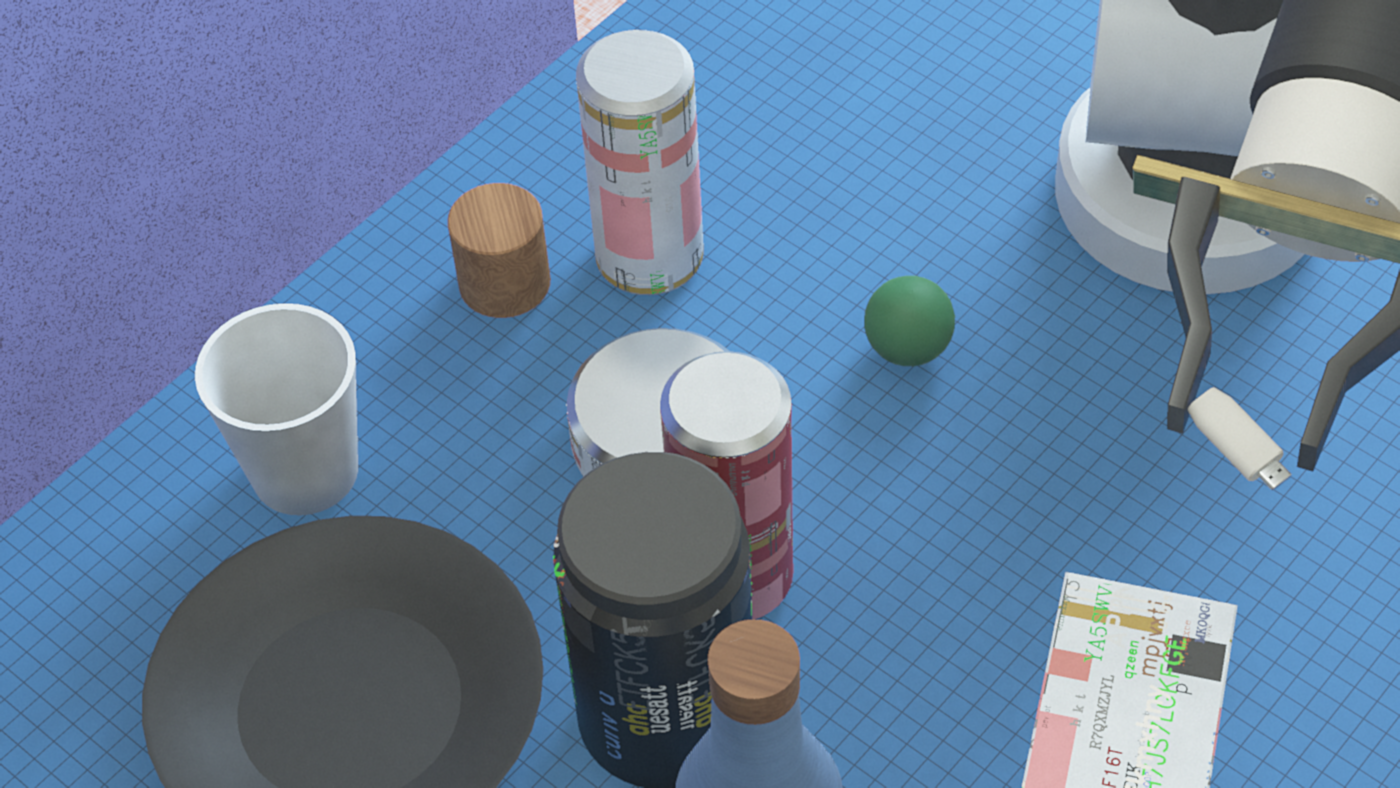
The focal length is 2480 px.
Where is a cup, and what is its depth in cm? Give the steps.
Location: (284, 386)
Endpoints: (273, 305), (279, 511)
Apparent size = sqrt((279 - 273)^2 + (511 - 305)^2) = 206 px
Actual size ≈ 9.5 cm
Depth = focal length * actual size / apparent size = 2480 * 9.5 / 206 = 114.4 cm
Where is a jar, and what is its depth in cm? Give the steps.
Location: (648, 606)
Endpoints: (562, 623), (752, 616)
Apparent size = sqrt((752 - 562)^2 + (623 - 616)^2) = 190 px
Actual size ≈ 7.4 cm
Depth = focal length * actual size / apparent size = 2480 * 7.4 / 190 = 96.6 cm
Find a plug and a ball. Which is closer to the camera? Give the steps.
Plug: at (1239, 438), depth ≈ 78.7 cm
Ball: at (909, 321), depth ≈ 113.9 cm
Depths: 78.7 < 113.9
Answer: plug
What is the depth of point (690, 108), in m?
1.118
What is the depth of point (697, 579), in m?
0.928
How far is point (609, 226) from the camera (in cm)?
116.6
